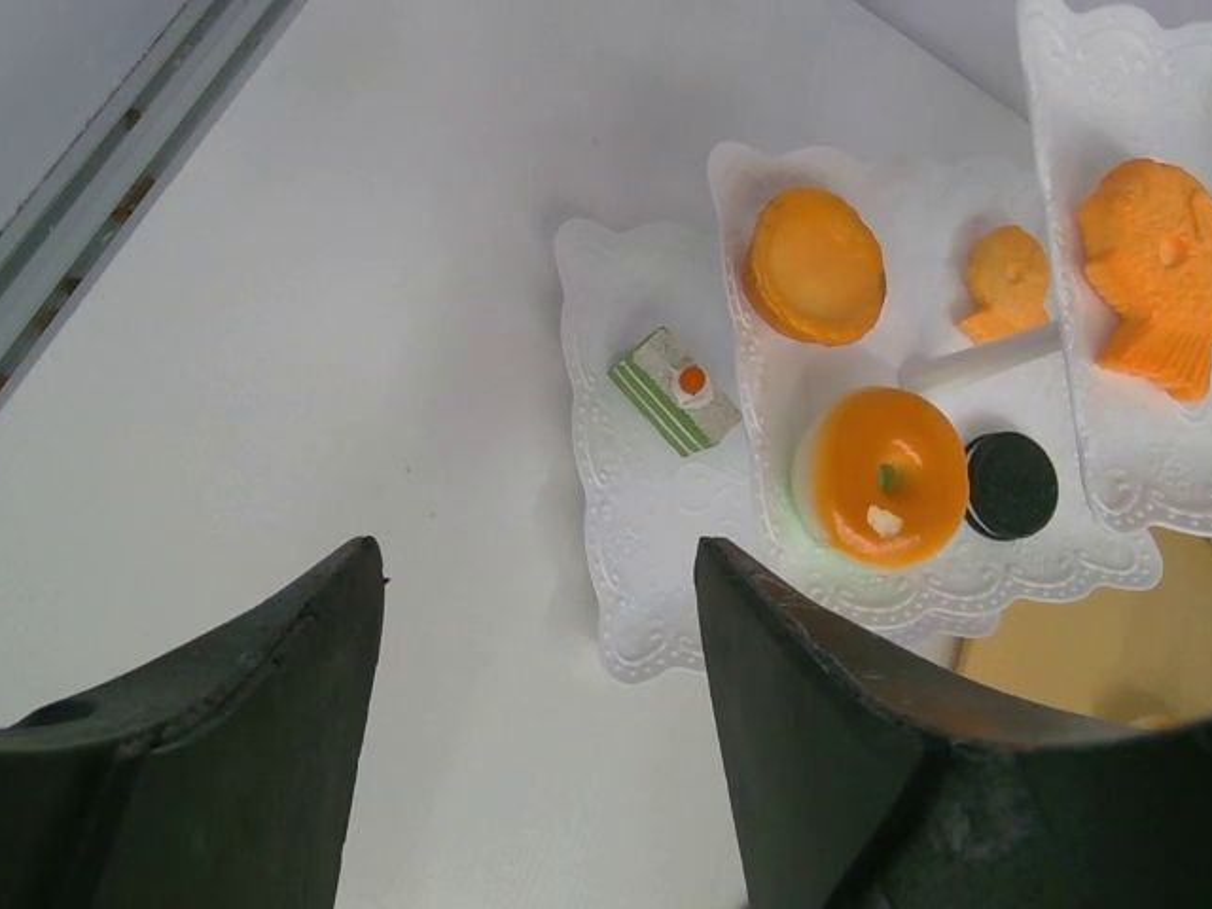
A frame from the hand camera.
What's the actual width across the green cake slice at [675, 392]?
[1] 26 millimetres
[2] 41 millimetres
[2] 41 millimetres

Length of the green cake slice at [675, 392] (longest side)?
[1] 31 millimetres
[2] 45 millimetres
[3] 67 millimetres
[3] 67 millimetres

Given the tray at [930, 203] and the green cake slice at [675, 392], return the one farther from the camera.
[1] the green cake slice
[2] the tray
[1] the green cake slice

